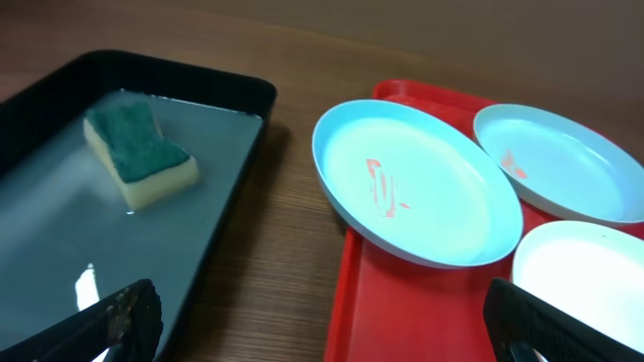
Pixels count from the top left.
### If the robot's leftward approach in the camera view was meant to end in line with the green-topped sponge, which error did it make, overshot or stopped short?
stopped short

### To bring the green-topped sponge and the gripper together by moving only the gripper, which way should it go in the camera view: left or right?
left

